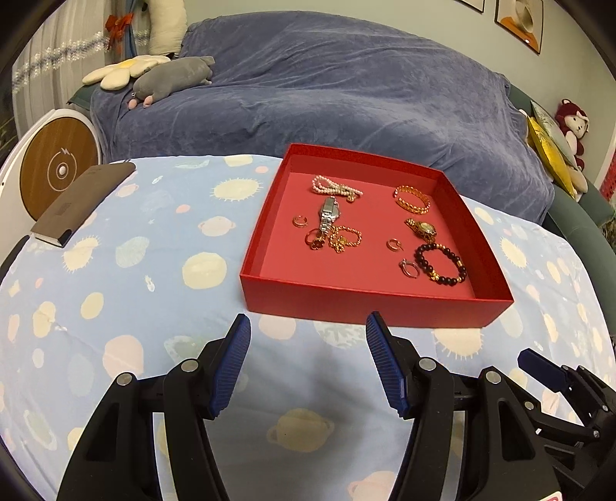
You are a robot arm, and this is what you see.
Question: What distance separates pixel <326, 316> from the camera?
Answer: 18.6 cm

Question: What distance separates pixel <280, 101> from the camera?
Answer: 69.6 cm

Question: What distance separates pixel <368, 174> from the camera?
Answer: 33.6 cm

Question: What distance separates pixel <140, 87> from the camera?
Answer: 63.7 cm

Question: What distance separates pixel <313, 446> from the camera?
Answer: 12.5 cm

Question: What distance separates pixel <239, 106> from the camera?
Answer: 68.0 cm

